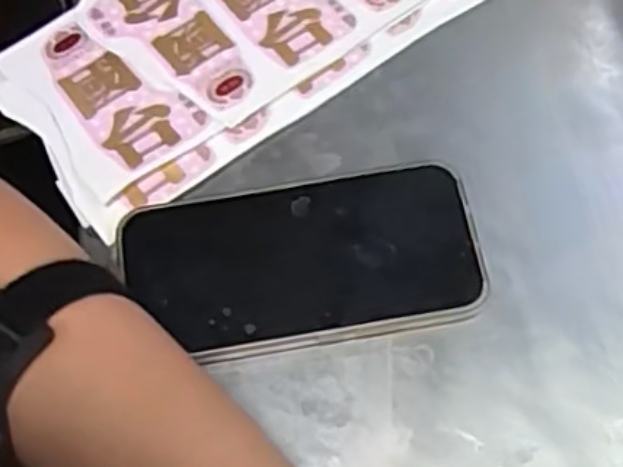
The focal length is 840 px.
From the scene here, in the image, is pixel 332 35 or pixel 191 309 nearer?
pixel 191 309

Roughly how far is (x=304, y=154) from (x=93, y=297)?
155mm

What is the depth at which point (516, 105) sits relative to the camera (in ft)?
1.36

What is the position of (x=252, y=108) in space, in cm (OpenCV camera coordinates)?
(-2.9, -6.1, 41.5)

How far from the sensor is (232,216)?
0.38 meters

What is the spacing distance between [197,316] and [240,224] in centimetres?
4.8

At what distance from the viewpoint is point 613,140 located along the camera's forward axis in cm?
40.9

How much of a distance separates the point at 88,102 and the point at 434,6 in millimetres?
184

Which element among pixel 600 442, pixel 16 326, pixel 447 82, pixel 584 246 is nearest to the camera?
pixel 16 326

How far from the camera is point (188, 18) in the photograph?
1.431 feet

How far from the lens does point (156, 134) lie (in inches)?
16.10

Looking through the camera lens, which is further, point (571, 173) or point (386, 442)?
point (571, 173)

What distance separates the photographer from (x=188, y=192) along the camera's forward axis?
401mm

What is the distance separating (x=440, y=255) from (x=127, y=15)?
0.21m

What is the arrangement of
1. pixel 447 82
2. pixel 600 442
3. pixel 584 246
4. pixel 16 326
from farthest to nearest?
pixel 447 82 > pixel 584 246 > pixel 600 442 > pixel 16 326

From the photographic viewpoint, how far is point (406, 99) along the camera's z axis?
0.42 meters

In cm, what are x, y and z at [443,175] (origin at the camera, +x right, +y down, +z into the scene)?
(6.0, -2.7, 39.1)

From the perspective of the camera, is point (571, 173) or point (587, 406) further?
point (571, 173)

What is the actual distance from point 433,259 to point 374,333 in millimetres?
41

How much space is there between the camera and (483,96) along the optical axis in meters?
0.42

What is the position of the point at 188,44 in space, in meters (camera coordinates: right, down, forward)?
(-0.063, -0.096, 0.430)

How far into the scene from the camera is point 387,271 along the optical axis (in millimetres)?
369

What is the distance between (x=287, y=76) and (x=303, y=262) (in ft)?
0.34
